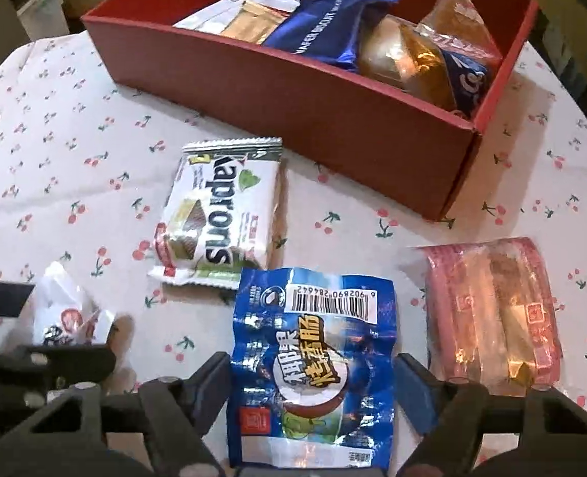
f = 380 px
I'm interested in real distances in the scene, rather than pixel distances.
Euclidean distance the point at [252, 390] to the point at [280, 58]:
6 inches
Euclidean the point at [72, 102]–the point at [241, 322]:
10 inches
the point at [241, 322] range from camera:
6 inches
point-to-point distance the point at [220, 222]–the point at [268, 367]:
3 inches
nearer to lens (the point at [268, 367] / the point at [72, 102]):
The point at [268, 367]
lens-to-point at [252, 390] distance:
5 inches
